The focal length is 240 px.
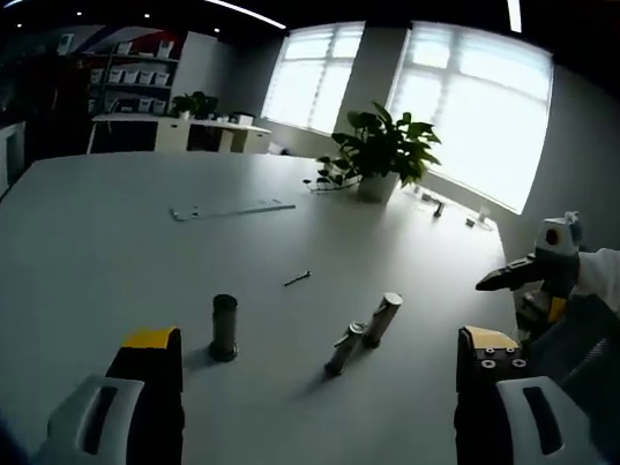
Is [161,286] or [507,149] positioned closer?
[161,286]

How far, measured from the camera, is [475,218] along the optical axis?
132.0 centimetres

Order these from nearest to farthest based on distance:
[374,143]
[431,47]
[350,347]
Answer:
[350,347], [374,143], [431,47]

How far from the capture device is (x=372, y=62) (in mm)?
2402

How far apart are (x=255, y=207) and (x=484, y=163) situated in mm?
2360

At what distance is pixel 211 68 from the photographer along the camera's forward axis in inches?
161.48

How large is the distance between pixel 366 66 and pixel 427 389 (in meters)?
3.222

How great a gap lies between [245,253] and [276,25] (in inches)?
186.72

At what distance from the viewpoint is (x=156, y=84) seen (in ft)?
11.113

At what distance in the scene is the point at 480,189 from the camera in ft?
6.446

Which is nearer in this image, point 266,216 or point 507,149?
point 266,216

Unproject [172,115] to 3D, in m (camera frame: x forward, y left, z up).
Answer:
(2.863, 2.012, 1.676)

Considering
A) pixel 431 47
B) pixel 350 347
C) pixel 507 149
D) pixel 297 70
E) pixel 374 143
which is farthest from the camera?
pixel 297 70

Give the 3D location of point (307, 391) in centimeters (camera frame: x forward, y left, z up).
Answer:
(18.2, 0.3, -13.9)

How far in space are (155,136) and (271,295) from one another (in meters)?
2.717

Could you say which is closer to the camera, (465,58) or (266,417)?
(266,417)

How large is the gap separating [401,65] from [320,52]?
147.4 centimetres

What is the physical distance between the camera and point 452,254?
59.1cm

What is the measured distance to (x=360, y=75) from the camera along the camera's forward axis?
2.543m

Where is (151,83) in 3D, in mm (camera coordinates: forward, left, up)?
(3331, 3077, 2832)

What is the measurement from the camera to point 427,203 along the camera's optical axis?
1208 millimetres

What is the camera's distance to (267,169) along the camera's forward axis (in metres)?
0.893

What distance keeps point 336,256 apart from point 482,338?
0.338m
